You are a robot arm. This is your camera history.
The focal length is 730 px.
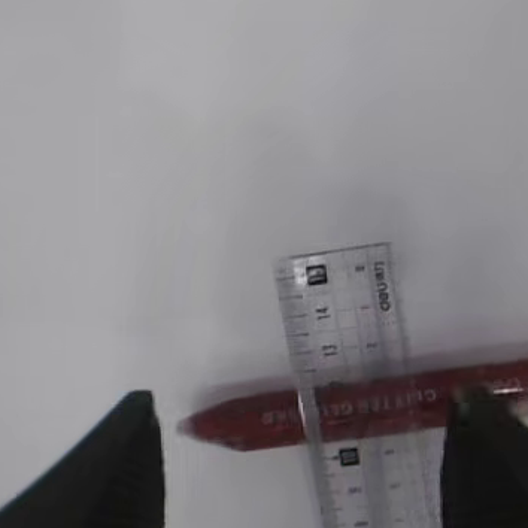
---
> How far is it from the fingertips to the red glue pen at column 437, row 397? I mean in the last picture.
about 7.5 cm
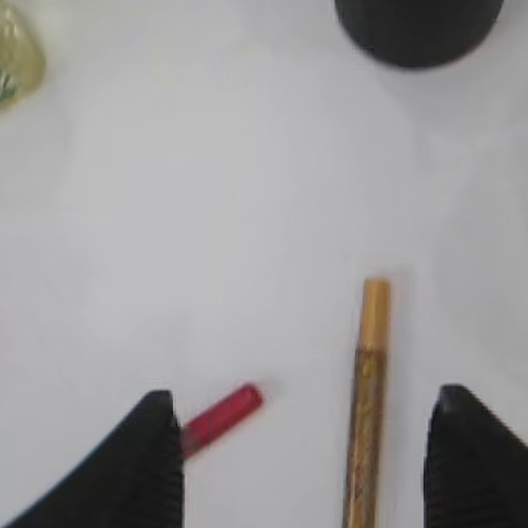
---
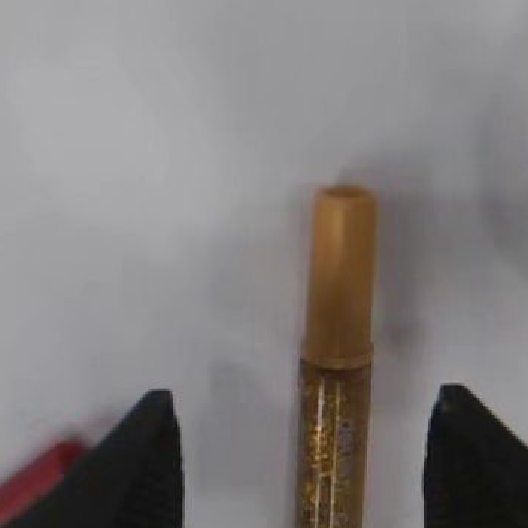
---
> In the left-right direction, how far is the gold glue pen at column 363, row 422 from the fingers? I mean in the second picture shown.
right 3.0 cm
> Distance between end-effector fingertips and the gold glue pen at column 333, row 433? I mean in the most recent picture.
about 1.9 cm
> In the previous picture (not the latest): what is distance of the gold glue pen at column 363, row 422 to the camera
about 31.7 cm
